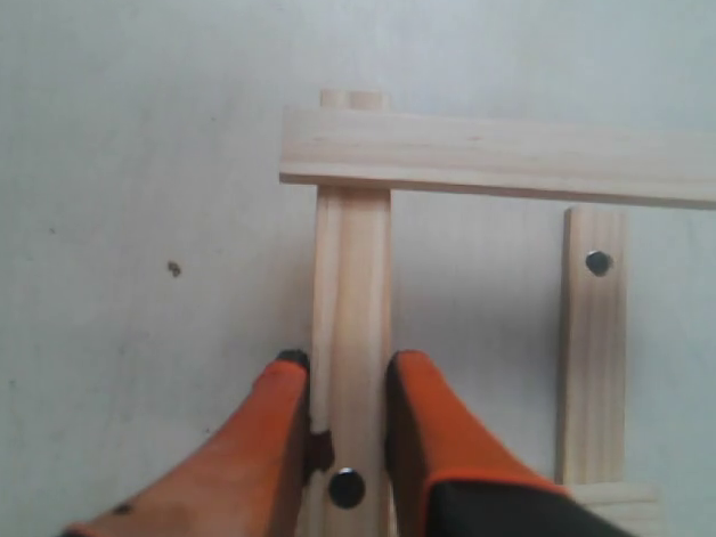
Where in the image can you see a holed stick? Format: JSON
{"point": [592, 335]}
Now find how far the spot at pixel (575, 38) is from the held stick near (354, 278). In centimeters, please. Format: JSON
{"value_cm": 14.2}
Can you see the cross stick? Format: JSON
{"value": true}
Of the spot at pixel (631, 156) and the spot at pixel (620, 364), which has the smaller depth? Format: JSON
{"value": "spot at pixel (631, 156)"}
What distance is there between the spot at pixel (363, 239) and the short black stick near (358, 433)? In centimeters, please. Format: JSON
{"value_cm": null}
